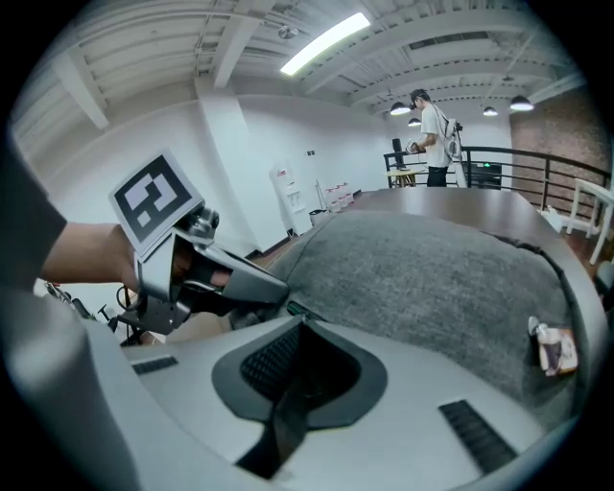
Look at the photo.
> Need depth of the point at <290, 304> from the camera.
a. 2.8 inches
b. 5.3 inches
b. 5.3 inches
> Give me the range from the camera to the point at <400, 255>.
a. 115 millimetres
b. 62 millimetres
a. 115 millimetres
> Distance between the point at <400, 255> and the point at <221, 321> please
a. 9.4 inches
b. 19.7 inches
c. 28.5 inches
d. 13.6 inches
d. 13.6 inches
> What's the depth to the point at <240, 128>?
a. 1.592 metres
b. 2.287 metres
a. 1.592 metres
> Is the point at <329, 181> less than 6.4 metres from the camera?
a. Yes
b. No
a. Yes
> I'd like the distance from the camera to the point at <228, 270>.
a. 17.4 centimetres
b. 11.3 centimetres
b. 11.3 centimetres
